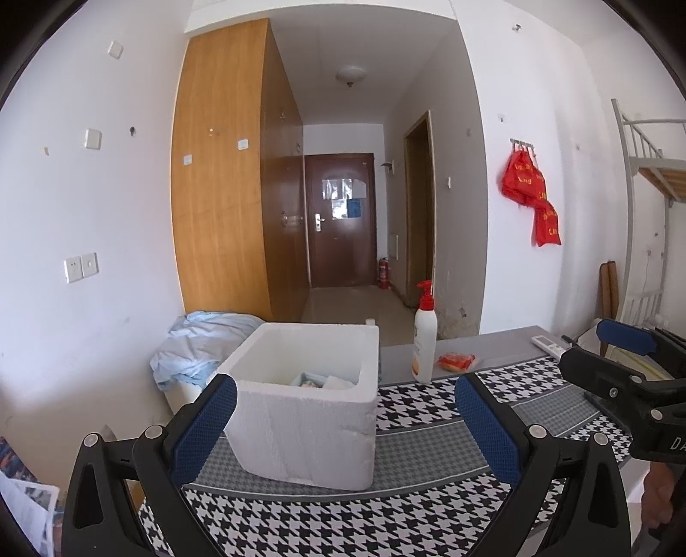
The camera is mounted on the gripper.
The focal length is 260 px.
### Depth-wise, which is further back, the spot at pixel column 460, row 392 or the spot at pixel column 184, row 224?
the spot at pixel column 184, row 224

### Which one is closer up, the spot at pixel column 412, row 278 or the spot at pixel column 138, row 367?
the spot at pixel column 138, row 367

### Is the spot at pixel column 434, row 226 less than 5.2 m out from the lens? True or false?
true

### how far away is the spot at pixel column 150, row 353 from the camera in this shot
about 1.05 m

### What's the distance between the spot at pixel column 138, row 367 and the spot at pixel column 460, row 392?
about 1.36 m

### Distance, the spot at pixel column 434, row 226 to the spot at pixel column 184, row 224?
about 1.90 m

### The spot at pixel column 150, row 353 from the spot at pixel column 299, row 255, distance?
about 2.14 m

